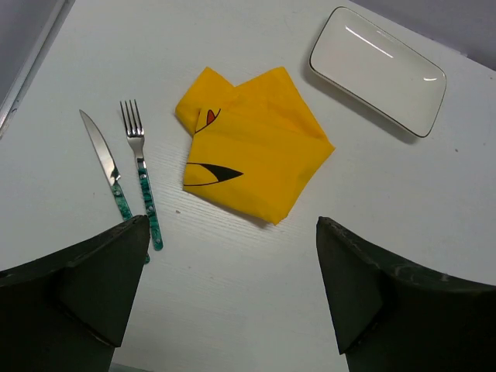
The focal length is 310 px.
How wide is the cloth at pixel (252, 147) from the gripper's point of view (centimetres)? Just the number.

22.1

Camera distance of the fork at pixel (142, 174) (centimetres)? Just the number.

42.3

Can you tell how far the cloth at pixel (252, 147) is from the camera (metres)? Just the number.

0.439

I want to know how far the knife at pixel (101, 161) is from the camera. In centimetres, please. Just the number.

42.1

